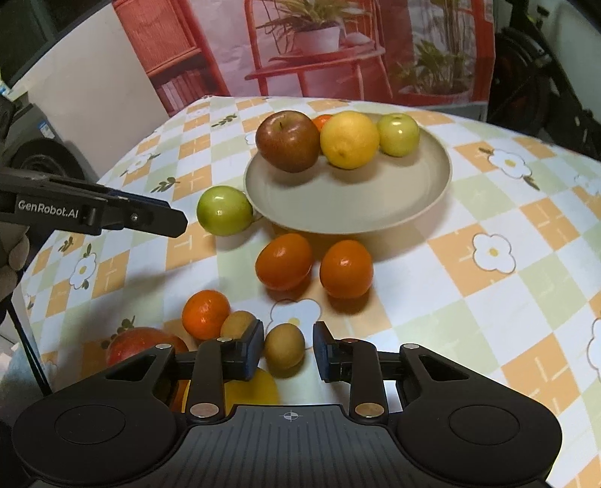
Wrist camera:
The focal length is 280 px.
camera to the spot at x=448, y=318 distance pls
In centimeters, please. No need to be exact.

About 16 centimeters.

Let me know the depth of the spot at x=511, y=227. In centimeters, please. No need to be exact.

Approximately 18 centimeters.

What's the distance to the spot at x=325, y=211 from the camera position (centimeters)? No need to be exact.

That's 24 centimeters.

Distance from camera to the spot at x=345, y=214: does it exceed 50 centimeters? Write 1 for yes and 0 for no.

0

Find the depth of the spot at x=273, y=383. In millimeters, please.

Depth: 164 millimeters.

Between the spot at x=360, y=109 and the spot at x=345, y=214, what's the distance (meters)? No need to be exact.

Straight line: 0.23 meters.

